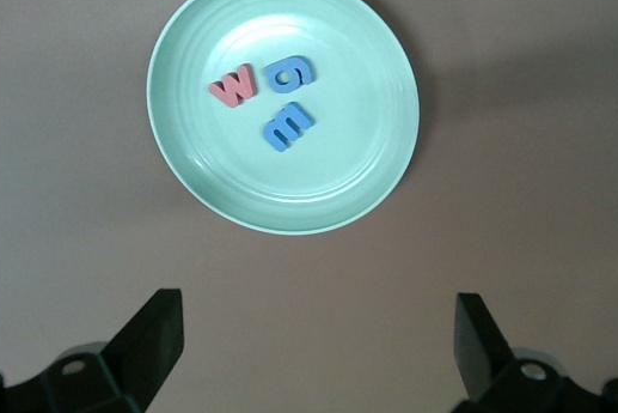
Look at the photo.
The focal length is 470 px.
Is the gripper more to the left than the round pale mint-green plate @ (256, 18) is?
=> No
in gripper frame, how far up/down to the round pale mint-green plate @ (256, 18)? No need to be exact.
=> Up 13 cm
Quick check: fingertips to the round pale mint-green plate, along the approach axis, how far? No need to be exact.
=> 18 cm
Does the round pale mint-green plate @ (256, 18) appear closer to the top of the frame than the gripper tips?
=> Yes
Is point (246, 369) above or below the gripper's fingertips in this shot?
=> Below
